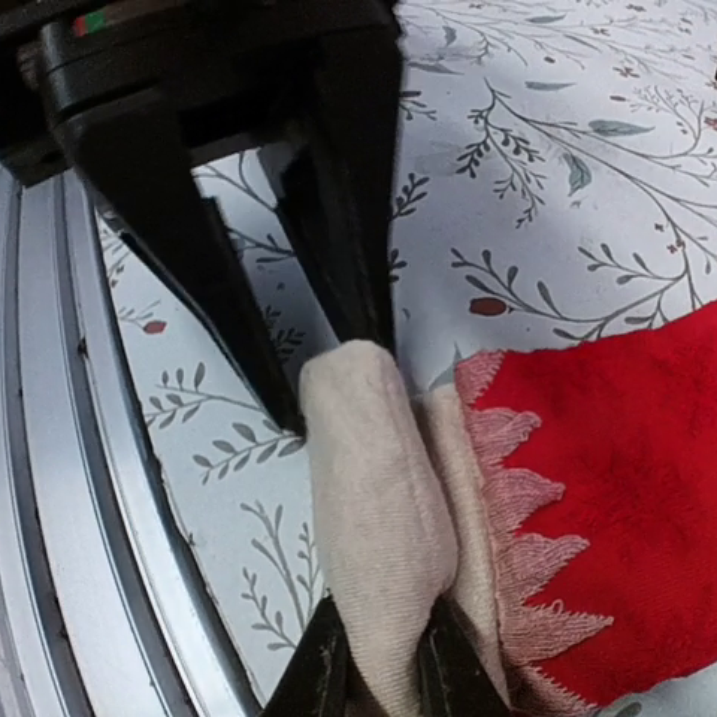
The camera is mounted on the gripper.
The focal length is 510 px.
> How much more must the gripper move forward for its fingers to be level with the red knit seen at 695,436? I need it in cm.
About 2.3 centimetres.
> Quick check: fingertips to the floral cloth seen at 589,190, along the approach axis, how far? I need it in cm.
Around 11.2 centimetres forward.
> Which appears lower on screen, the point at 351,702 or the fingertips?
In the picture, the point at 351,702 appears lower than the fingertips.
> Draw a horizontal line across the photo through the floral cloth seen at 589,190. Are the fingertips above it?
No.
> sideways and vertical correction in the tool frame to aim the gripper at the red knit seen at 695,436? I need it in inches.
In gripper coordinates, pointing the fingers straight at the red knit seen at 695,436 calls for a shift of 2.9 inches right and 1.0 inches up.
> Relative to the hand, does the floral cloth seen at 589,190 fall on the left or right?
Right, that's it.
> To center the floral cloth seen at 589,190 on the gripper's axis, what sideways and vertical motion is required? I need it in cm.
Move the gripper 7.5 centimetres right and 7.0 centimetres up.
